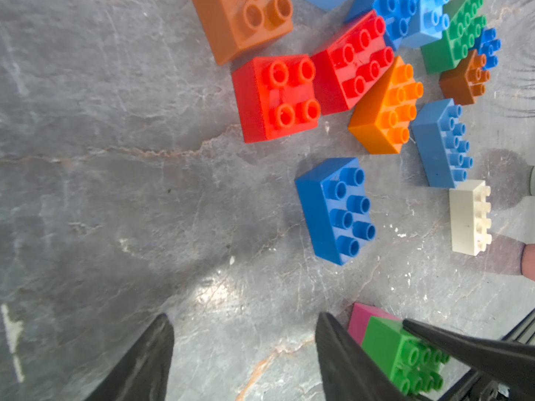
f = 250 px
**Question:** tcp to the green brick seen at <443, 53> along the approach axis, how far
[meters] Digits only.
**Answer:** 0.156

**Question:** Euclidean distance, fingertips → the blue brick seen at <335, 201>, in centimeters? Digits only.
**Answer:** 7.3

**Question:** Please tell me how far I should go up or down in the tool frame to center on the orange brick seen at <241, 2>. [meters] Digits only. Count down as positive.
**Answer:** -0.103

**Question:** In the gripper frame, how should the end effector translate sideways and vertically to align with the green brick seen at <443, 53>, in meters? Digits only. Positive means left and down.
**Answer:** [-0.160, -0.085]

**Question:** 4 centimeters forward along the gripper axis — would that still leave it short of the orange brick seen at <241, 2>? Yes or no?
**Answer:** yes

